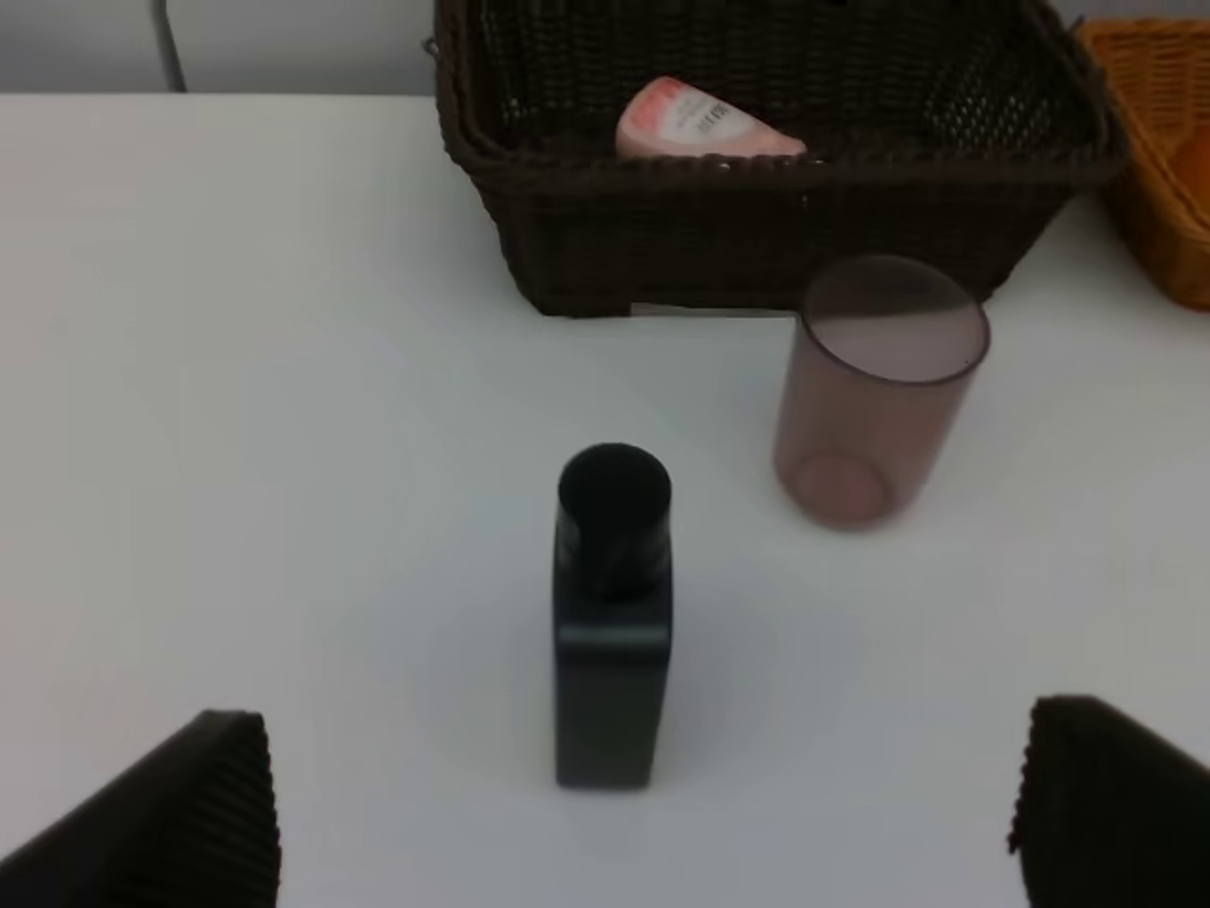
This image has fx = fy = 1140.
Toward the dark pump bottle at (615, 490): must the mauve cup shift left or right in the frame? left
Does the mauve cup measure under 3 centimeters across? Return a boolean. False
With the gripper camera fixed, should the dark brown basket at (955, 118) be shifted right or left to centre it horizontally? left
To get the dark pump bottle to the mauve cup, which way does it have to go in the frame: down or up? up
If the gripper picked up the dark pump bottle, would it bring it closer to the camera or farther from the camera to place it at the dark brown basket at (955, 118)? farther
If the dark brown basket at (955, 118) is the reference, is the mauve cup closer to the camera or farther away? closer
